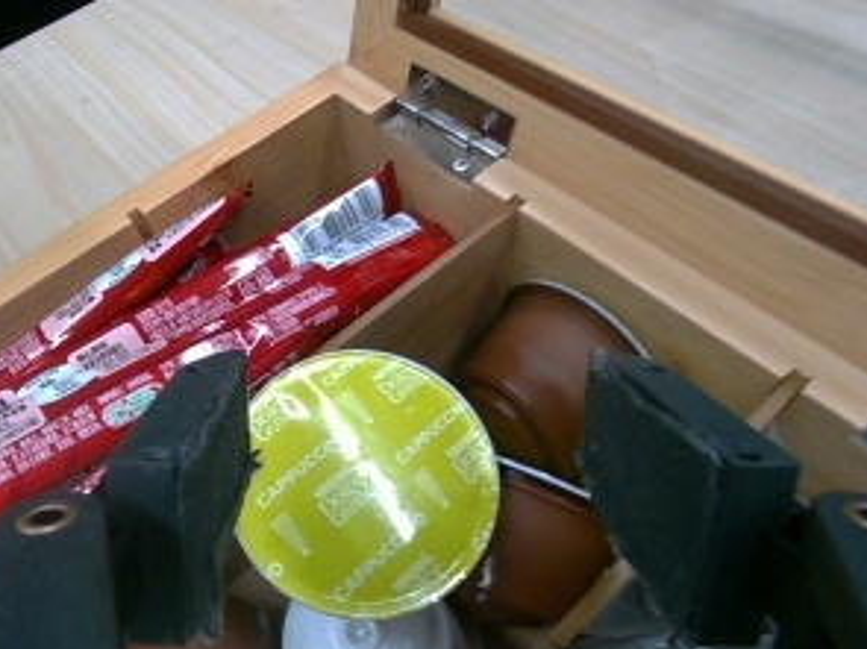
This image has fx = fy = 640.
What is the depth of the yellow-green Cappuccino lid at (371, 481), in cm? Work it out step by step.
Real span ≈ 5.2 cm
Edge pixels: (357, 614), (385, 354)
Apparent span = √((385 - 357)² + (614 - 354)²) = 262 px
Depth = focal length × real span / apparent span = 640 × 5.2 / 262 = 12.7 cm
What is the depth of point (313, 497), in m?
0.119
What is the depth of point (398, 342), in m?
0.152
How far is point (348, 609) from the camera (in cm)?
11.1
